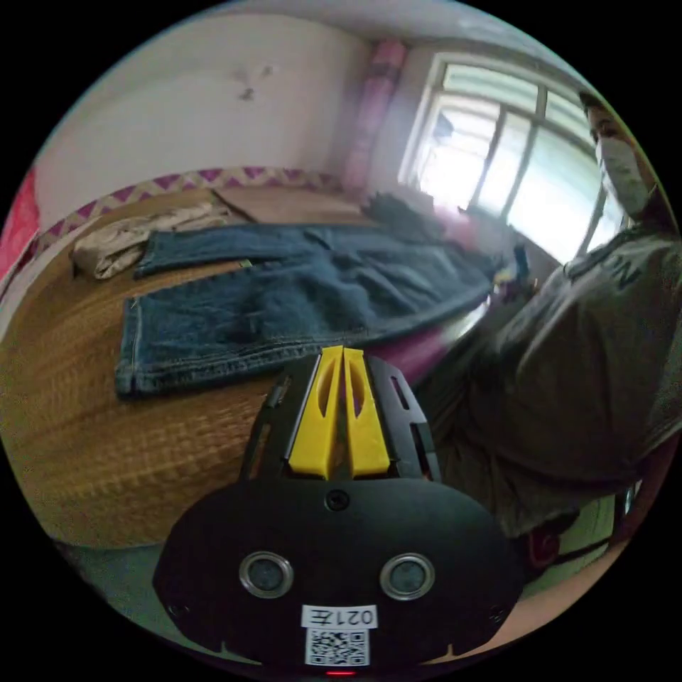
Does the spot at x=214, y=186 appear deeper in the image than the spot at x=436, y=234?
yes

Am I right that the spot at x=352, y=187 is closer to the camera than the spot at x=246, y=425, or not?
no

What's the distance from my viewpoint to the spot at x=208, y=383?
Looks like 16.0cm.

Find out if the spot at x=435, y=176 is farther than 240cm from the camera
no

What's the z-distance of the spot at x=270, y=471 from the camera?
Estimated at 5.7cm.

